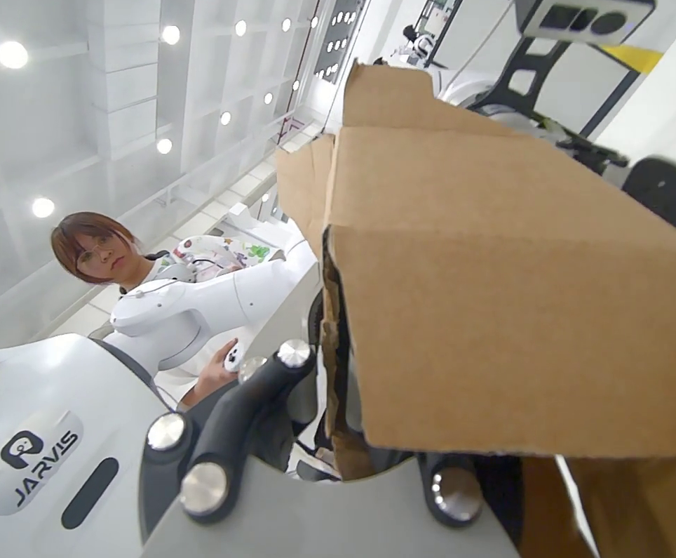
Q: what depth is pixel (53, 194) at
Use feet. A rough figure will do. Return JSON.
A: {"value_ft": 13}
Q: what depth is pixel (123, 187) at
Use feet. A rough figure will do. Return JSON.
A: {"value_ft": 15}
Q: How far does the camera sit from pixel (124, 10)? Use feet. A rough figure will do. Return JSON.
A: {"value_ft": 11}
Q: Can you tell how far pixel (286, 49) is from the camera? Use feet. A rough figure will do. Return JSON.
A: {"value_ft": 18}
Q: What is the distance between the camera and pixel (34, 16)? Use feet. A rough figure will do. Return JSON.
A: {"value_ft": 9}
